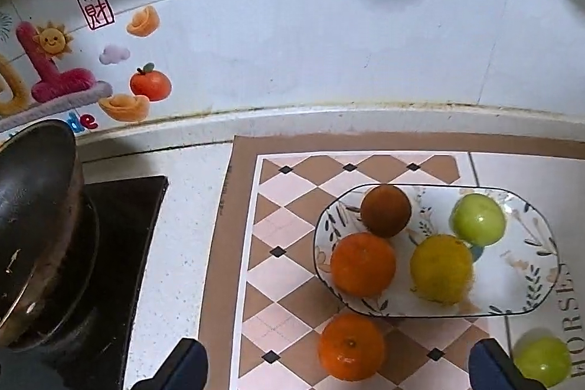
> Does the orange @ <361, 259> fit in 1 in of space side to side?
no
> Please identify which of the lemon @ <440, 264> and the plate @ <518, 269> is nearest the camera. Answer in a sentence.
In this photo, of the lemon @ <440, 264> and the plate @ <518, 269>, the one closer to the camera is the lemon.
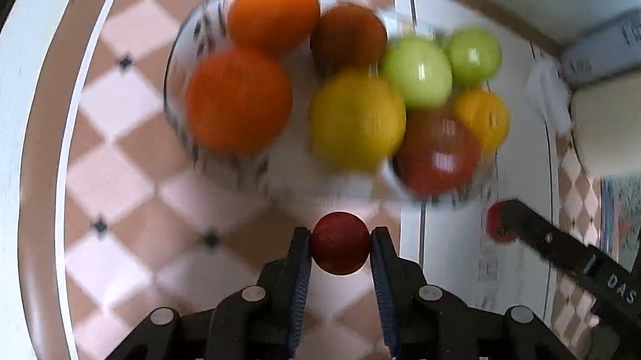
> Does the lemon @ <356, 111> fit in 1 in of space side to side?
no
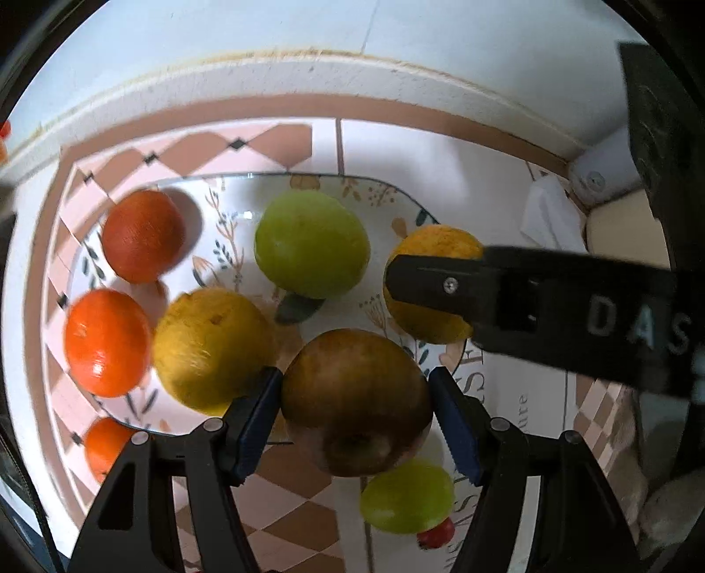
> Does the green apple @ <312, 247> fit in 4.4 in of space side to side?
yes
